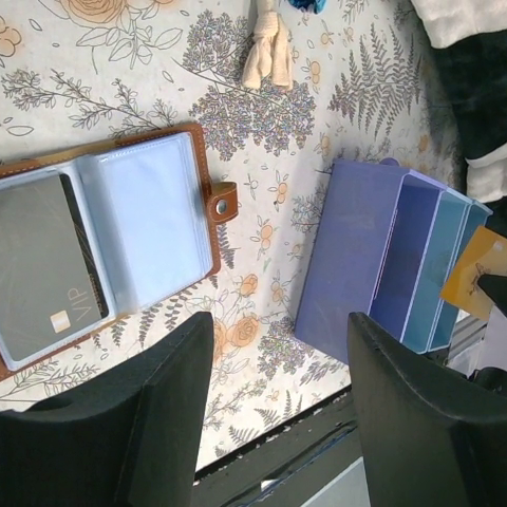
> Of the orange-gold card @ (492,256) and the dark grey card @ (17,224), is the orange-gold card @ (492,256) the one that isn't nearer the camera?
Yes
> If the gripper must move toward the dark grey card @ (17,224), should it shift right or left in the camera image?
Left
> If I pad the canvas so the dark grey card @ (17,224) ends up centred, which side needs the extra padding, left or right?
Left
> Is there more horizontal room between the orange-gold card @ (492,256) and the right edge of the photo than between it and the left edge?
No
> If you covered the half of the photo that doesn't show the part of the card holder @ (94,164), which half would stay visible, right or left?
Left
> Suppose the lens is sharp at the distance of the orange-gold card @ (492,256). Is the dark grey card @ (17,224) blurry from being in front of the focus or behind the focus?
In front of the focus
